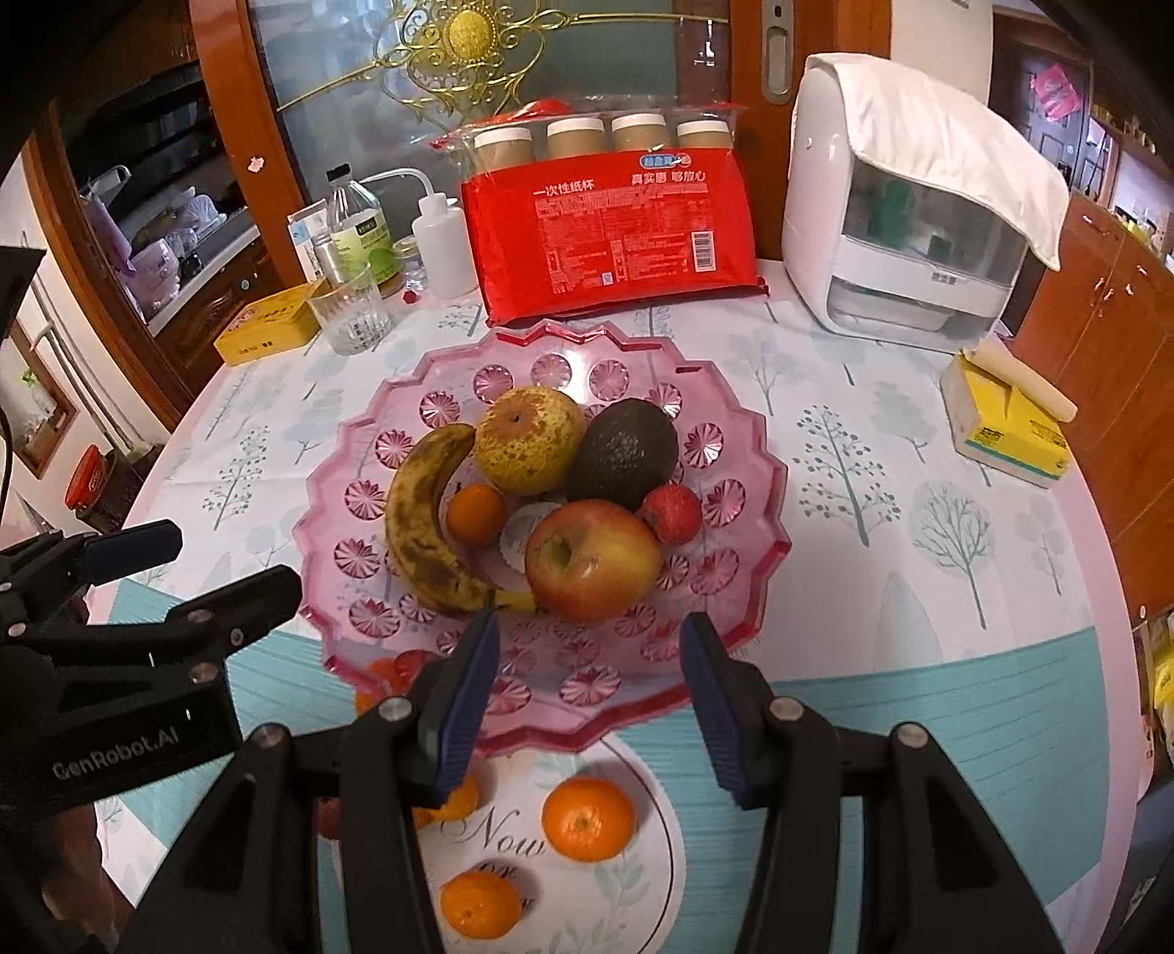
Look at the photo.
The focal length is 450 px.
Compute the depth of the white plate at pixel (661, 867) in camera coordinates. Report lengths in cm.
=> 17.5 cm.
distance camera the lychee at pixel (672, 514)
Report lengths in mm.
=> 231 mm.
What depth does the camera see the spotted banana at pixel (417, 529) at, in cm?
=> 24.4 cm.
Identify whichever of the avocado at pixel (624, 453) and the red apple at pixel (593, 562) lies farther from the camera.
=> The avocado.
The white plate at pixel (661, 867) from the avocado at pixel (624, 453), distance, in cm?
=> 22.7 cm.
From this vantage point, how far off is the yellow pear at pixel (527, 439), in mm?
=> 257 mm.
